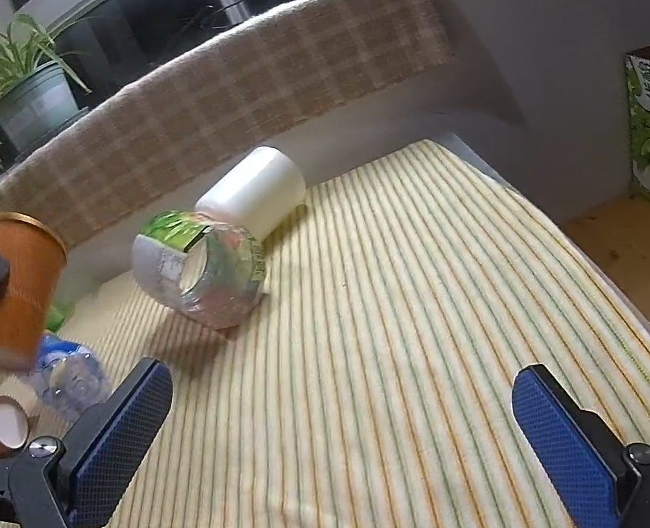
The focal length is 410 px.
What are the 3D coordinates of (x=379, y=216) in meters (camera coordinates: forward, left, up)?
(0.355, -0.048, 0.041)

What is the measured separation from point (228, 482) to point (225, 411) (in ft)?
0.175

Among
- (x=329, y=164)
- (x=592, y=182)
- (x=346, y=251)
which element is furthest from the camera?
(x=592, y=182)

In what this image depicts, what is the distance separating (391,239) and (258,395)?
15.7 centimetres

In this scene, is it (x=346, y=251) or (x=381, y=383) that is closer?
(x=381, y=383)

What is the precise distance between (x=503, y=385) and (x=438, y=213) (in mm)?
168

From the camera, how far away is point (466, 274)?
0.851 feet

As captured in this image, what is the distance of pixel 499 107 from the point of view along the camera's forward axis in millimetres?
466

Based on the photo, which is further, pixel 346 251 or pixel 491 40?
pixel 491 40

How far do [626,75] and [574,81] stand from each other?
111mm

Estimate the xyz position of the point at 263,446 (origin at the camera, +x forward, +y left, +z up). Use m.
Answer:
(0.220, 0.036, -0.106)

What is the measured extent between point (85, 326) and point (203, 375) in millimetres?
240

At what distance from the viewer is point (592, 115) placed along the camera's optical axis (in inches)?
19.15

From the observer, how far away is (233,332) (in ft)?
1.026

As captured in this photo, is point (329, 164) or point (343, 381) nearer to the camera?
point (343, 381)

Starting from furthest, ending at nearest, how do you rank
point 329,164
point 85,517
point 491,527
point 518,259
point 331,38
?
point 329,164 > point 331,38 > point 518,259 > point 491,527 > point 85,517

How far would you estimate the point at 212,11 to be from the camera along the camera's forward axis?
0.993 m

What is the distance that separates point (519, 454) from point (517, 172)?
461 mm

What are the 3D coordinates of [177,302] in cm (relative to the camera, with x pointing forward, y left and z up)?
(29.0, 10.9, -2.9)

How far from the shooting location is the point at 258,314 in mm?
319

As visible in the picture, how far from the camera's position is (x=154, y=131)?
1.375 ft

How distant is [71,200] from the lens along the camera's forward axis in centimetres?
44.3

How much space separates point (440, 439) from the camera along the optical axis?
183 millimetres
